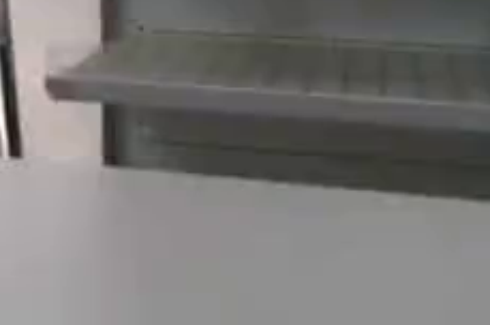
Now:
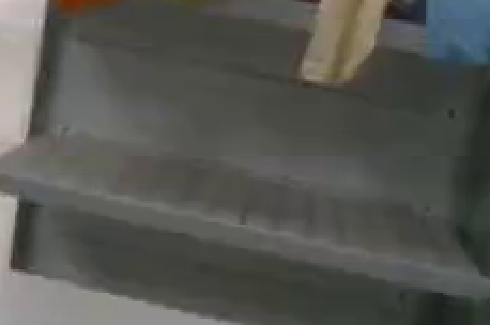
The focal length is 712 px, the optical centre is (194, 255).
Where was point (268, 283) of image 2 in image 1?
[379, 160]
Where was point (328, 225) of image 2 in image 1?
[443, 83]
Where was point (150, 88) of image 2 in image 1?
out of view
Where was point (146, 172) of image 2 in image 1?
[233, 57]
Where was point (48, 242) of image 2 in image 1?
[141, 151]
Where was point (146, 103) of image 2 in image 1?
out of view
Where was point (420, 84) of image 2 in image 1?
out of view
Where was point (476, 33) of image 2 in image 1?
out of view
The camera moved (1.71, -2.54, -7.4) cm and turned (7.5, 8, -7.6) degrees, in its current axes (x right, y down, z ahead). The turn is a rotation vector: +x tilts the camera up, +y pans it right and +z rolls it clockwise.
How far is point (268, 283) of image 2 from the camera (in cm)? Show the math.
Match in image 1: (379, 160)
Lens distortion: small
With the camera's turn undone = (379, 160) rotated by (-7.5, -8, 7.6) degrees = (280, 273)
Disparity in x = 280 - 268 = 12 px
Pixels from centre = 280 - 194 = 86 px
Depth = (focal length * move right - pixels from centre * move ahead) / disparity = (712 * 1.71 - 86 * (-7.4)) / 12 = (1217.52 - (-636.4)) / 12 = 1853.92 / 12 = 154.5 cm
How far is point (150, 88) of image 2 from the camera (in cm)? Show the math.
Match in image 1: out of view, so can't triangulate
Depth by eye ≈ 149.5 cm
